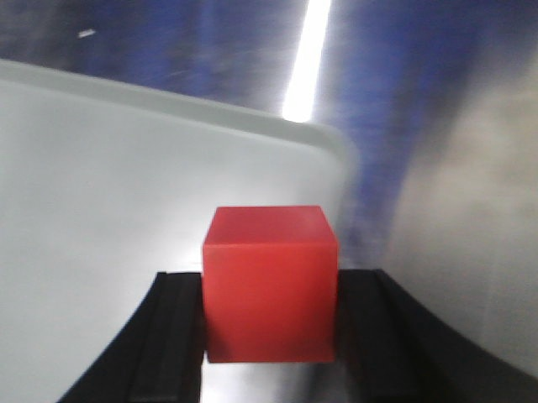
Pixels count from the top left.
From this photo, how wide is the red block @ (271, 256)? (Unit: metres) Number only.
0.034
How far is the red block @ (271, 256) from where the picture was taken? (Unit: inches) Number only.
4.1
